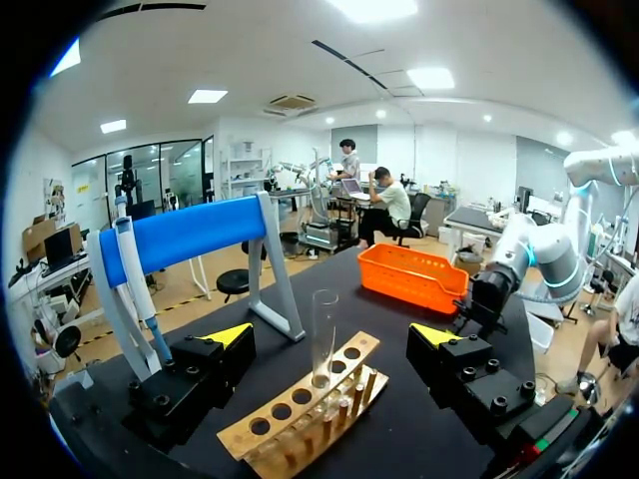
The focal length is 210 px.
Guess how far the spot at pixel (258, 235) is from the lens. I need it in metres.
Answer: It's 0.325 metres away.
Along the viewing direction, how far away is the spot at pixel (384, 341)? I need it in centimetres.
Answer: It's roughly 37.8 centimetres from the lens.
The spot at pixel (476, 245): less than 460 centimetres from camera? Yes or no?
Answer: Yes.
